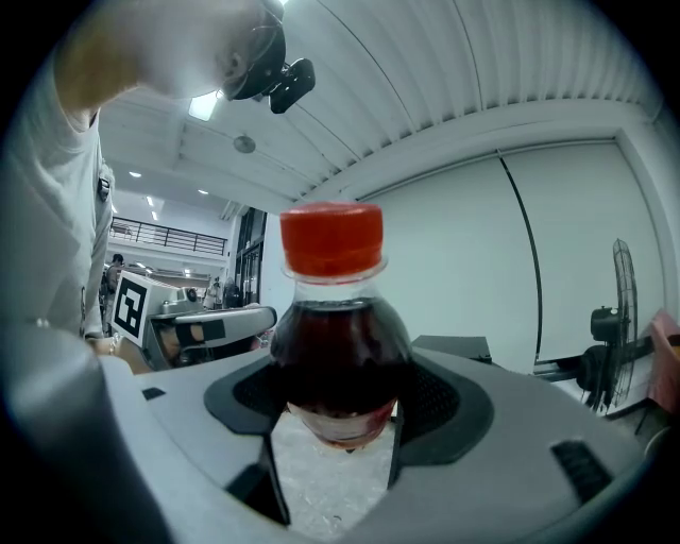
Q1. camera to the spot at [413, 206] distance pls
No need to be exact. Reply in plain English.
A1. The spot at [413, 206] lies at roughly 1.6 metres from the camera.

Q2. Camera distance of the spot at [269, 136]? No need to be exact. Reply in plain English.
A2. The spot at [269, 136] appears at a camera distance of 1.3 metres.

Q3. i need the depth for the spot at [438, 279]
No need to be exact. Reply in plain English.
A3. The spot at [438, 279] has a depth from the camera of 1.4 metres.

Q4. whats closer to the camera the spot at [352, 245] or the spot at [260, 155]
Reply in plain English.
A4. In the comparison between the spot at [352, 245] and the spot at [260, 155], the closer to the camera is the spot at [352, 245].

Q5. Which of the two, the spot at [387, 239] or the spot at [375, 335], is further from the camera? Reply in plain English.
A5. Between the spot at [387, 239] and the spot at [375, 335], the one lying at greater depth is the spot at [387, 239].

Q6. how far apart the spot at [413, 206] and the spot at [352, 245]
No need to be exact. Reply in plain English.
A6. Measured in 3D, the distance from the spot at [413, 206] to the spot at [352, 245] is 1.8 metres.

